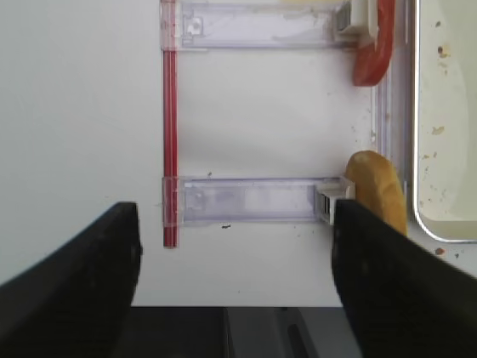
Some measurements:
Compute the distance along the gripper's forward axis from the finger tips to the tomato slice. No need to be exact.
approximately 18 centimetres

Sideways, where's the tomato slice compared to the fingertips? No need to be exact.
9 centimetres right

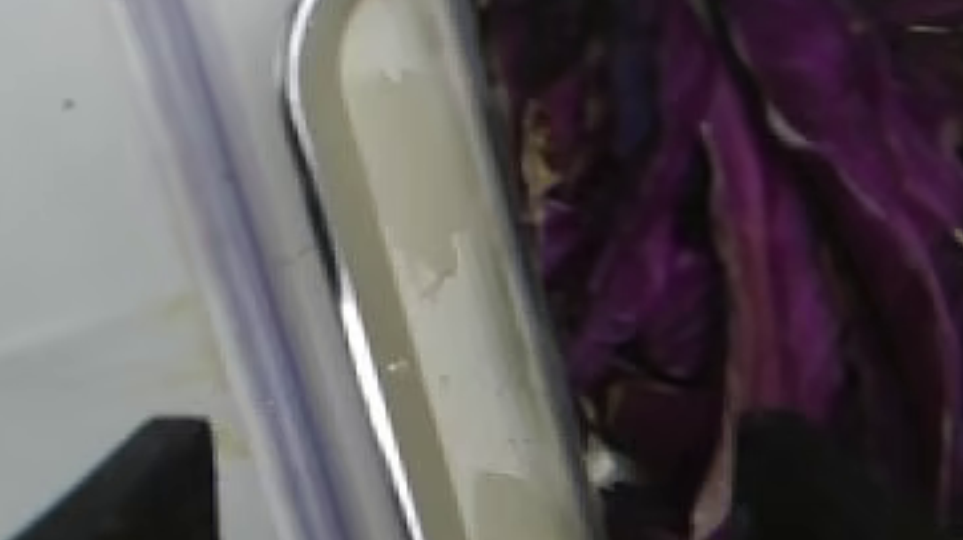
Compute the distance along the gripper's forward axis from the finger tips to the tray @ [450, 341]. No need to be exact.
approximately 11 centimetres

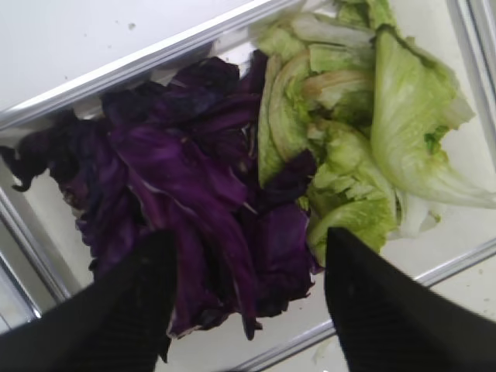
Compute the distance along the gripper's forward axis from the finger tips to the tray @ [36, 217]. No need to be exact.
approximately 6 centimetres

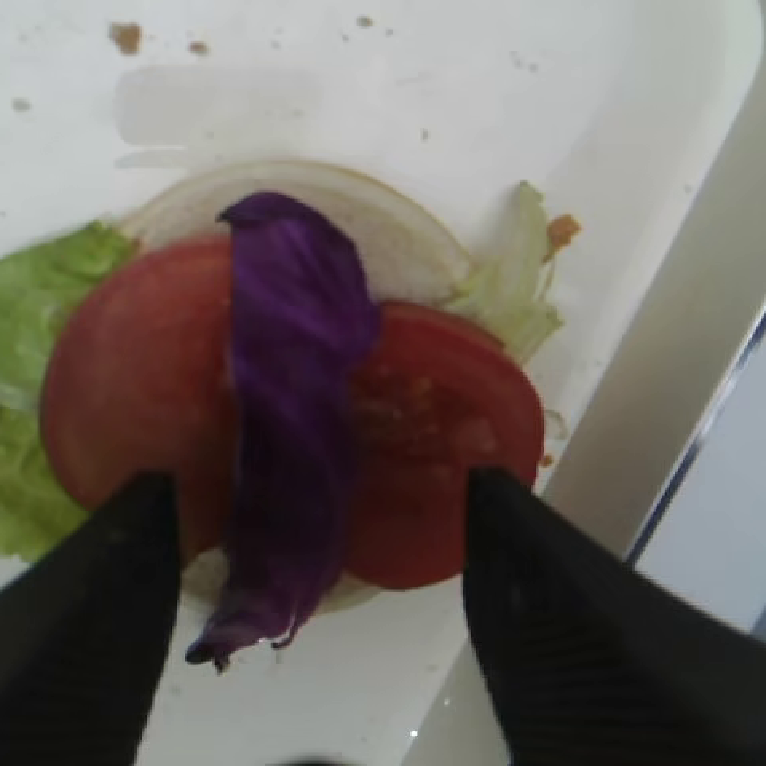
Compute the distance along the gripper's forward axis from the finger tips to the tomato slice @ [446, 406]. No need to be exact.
approximately 2 centimetres

